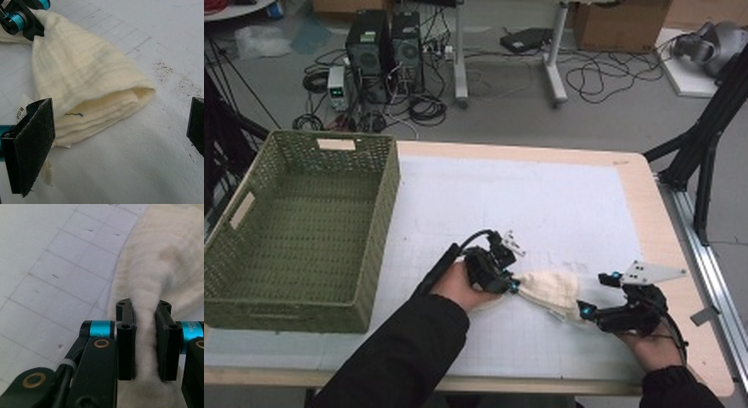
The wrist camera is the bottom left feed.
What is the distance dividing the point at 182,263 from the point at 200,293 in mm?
19

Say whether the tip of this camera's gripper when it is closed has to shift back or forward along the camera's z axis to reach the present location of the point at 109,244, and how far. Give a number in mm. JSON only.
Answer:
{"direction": "forward", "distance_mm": 19}

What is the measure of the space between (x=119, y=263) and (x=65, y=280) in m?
0.04

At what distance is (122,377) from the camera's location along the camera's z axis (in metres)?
0.08

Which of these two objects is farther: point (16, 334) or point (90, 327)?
point (16, 334)

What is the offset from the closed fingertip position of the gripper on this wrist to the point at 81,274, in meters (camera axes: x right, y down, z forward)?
(-0.037, -0.028, 0.013)

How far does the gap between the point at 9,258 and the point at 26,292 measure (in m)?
0.03

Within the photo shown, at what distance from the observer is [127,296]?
0.334ft

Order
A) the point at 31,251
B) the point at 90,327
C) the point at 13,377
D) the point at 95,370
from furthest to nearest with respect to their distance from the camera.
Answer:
the point at 31,251 > the point at 13,377 > the point at 90,327 > the point at 95,370

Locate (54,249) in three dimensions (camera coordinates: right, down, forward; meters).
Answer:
(-0.032, -0.039, 0.130)

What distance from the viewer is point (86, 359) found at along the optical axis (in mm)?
61

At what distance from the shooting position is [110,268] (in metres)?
0.12

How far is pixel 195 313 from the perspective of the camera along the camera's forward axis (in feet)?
0.35

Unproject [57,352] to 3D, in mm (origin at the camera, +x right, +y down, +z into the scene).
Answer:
(-25, 27, 110)

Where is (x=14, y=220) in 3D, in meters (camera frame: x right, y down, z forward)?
(-0.061, -0.060, 0.138)

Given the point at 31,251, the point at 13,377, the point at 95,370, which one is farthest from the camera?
the point at 31,251

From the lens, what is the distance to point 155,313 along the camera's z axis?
8.0 cm

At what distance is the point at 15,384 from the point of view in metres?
0.06

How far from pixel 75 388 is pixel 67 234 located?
0.368 ft

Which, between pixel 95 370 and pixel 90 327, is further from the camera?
pixel 90 327

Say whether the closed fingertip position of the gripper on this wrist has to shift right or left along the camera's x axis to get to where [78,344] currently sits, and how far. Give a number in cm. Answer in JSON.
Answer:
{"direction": "left", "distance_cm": 3.3}

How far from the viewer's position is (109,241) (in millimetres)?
132

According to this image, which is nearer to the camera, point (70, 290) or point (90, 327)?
point (90, 327)

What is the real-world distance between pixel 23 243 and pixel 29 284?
3.1 cm

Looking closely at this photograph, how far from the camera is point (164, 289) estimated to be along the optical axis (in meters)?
0.08

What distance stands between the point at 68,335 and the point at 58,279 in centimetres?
3.7

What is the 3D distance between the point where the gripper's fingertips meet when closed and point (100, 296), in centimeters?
2.9
